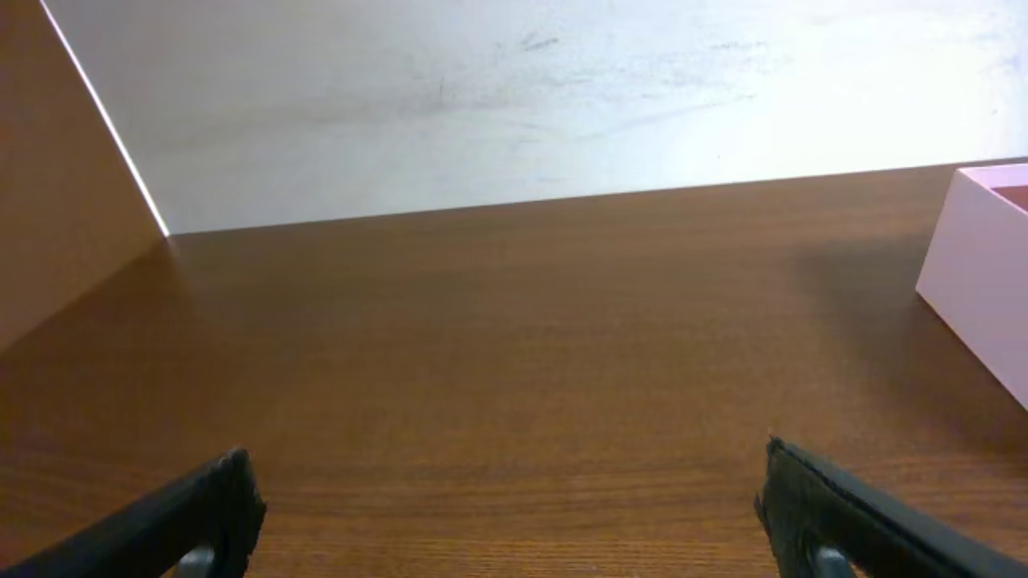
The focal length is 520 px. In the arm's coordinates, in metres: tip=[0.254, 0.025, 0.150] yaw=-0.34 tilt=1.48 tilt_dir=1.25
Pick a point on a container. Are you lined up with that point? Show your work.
Container: at (982, 256)
Where the gripper would land, going straight down: below the image
Offset right in the image ≈ 0.268 m
Offset up in the image ≈ 0.213 m
Image right, in the arm's axes = (cos(yaw), sin(yaw)) = (cos(-0.34), sin(-0.34)) = (0.943, -0.333)
Image up, in the arm's axes = (-sin(yaw), cos(yaw)) = (0.333, 0.943)
Move = offset right × image right + offset up × image up = 0.268 × (0.943, -0.333) + 0.213 × (0.333, 0.943) = (0.324, 0.112) m
Goal = tip + move = (0.254, 0.025) + (0.324, 0.112) = (0.578, 0.137) m
Distance to move = √(0.324² + 0.112²) = 0.343 m
Lined up (within 0.02 m)? 0.343 ≥ 0.02, so no
